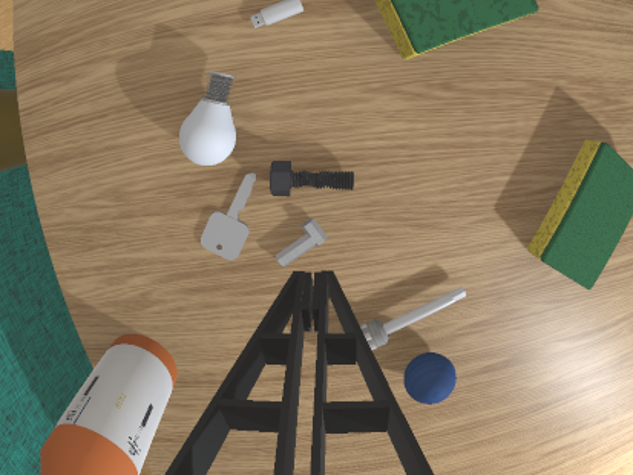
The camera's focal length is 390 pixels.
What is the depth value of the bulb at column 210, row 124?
19.5 cm
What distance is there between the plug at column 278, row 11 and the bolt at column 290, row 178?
10.0 cm
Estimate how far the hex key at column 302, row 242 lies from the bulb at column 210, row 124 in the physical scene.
9.2 cm
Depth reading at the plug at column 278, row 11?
19.5 cm
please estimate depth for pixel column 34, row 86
20.8 cm
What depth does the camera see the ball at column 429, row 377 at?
24.9 cm
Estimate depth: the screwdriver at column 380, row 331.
25.3 cm
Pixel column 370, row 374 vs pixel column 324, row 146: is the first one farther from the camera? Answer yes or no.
No
